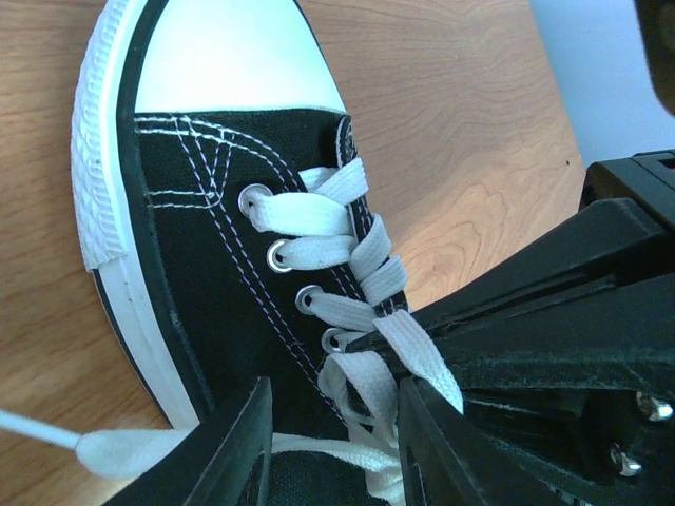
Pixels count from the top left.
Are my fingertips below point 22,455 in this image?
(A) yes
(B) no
B
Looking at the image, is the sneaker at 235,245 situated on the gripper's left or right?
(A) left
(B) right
A
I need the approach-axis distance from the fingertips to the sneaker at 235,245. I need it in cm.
3 centimetres
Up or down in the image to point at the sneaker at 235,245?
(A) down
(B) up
B
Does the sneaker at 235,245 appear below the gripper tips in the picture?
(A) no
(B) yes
A
